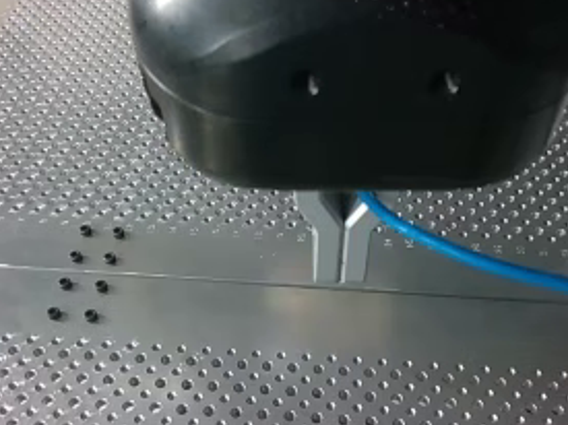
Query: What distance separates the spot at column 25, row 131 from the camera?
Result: 67.4 cm.
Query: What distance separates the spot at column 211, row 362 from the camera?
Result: 48.8 cm.
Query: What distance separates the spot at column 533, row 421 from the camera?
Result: 45.7 cm.
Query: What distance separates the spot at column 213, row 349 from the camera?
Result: 49.6 cm.
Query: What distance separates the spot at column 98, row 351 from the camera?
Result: 49.4 cm.
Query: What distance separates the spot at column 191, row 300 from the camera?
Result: 52.8 cm.
